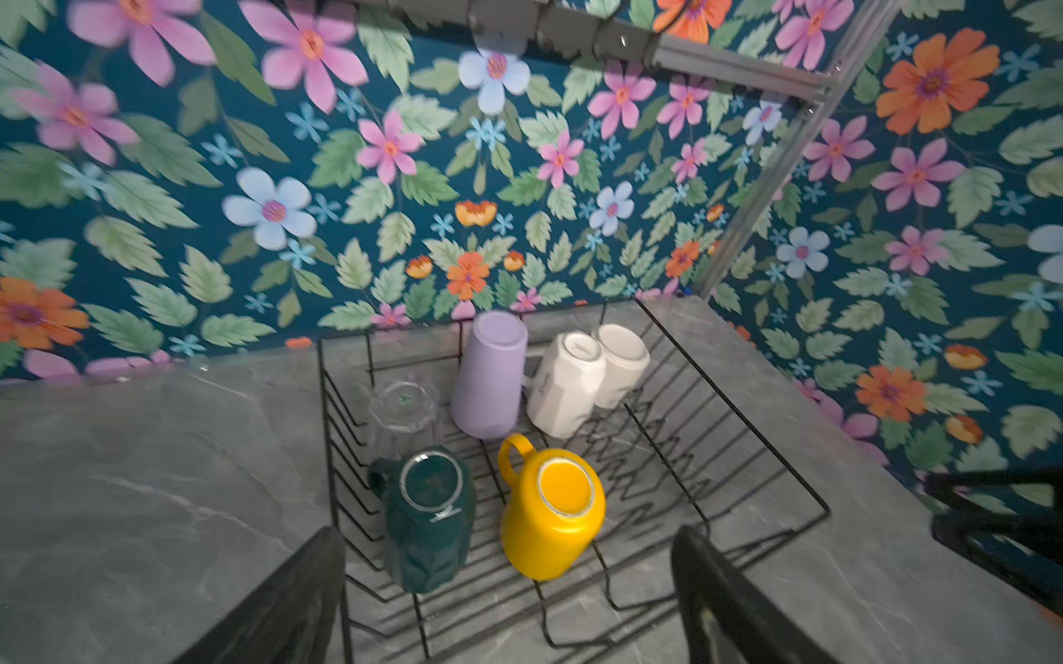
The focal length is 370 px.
Q: Can you estimate how wide the yellow mug actually is?
A: About 85 millimetres.
